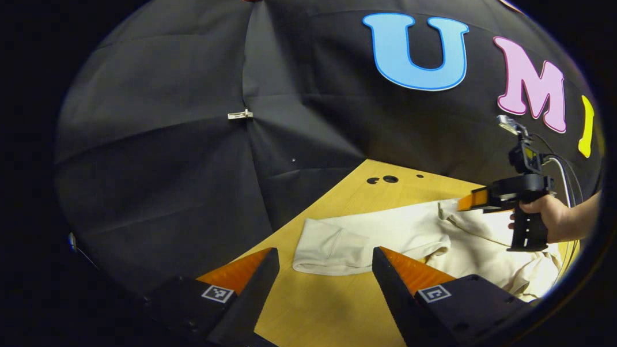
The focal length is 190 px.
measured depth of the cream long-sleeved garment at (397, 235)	13.1 inches
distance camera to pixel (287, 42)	21.3 inches
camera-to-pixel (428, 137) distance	20.0 inches
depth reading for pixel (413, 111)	19.1 inches
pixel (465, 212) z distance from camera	12.9 inches
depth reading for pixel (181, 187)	19.9 inches
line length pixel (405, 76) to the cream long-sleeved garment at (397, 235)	19.3 inches
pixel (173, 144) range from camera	17.8 inches
